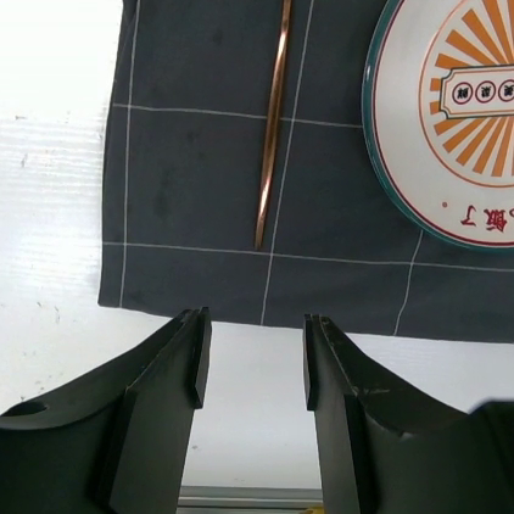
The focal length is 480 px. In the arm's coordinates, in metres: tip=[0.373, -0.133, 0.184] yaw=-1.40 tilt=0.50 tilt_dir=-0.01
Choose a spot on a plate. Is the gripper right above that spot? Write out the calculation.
Plate: pixel (512, 89)
Going straight down, the gripper lands at: (240, 195)
Gap right in the picture ≈ 0.164 m
Gap up in the picture ≈ 0.065 m
Picture right, in the arm's axes = (cos(yaw), sin(yaw)) = (cos(-1.40), sin(-1.40)) = (0.170, -0.985)
Picture up, in the arm's axes = (-sin(yaw), cos(yaw)) = (0.985, 0.170)
Move = gap right * picture right + gap up * picture up = 0.164 * (0.170, -0.985) + 0.065 * (0.985, 0.170) = (0.092, -0.150) m
Goal = tip + move = (0.373, -0.133) + (0.092, -0.150) = (0.465, -0.283) m
Distance to move = sqrt(0.092^2 + (-0.150)^2) = 0.176 m
Lined up (within 0.02 m)? 0.176 >= 0.02, so no
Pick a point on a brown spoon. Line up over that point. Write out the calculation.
Brown spoon: pixel (274, 107)
Going straight down, the gripper lands at: (240, 195)
Gap right in the picture ≈ 0.021 m
Gap up in the picture ≈ 0.053 m
Picture right, in the arm's axes = (cos(yaw), sin(yaw)) = (cos(-1.40), sin(-1.40)) = (0.170, -0.985)
Picture up, in the arm's axes = (-sin(yaw), cos(yaw)) = (0.985, 0.170)
Move = gap right * picture right + gap up * picture up = 0.021 * (0.170, -0.985) + 0.053 * (0.985, 0.170) = (0.056, -0.012) m
Goal = tip + move = (0.373, -0.133) + (0.056, -0.012) = (0.429, -0.145) m
Distance to move = sqrt(0.056^2 + (-0.012)^2) = 0.057 m
Lined up already (within 0.02 m)? 0.057 >= 0.02, so no
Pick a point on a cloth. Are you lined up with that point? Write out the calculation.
Cloth: pixel (341, 256)
Going straight down, the gripper lands at: (240, 195)
Gap right in the picture ≈ 0.069 m
Gap up in the picture ≈ -0.043 m
Picture right, in the arm's axes = (cos(yaw), sin(yaw)) = (cos(-1.40), sin(-1.40)) = (0.170, -0.985)
Picture up, in the arm's axes = (-sin(yaw), cos(yaw)) = (0.985, 0.170)
Move = gap right * picture right + gap up * picture up = 0.069 * (0.170, -0.985) + (-0.043) * (0.985, 0.170) = (-0.031, -0.075) m
Goal = tip + move = (0.373, -0.133) + (-0.031, -0.075) = (0.342, -0.208) m
Distance to move = sqrt((-0.031)^2 + (-0.075)^2) = 0.081 m
Lined up (within 0.02 m)? 0.081 >= 0.02, so no
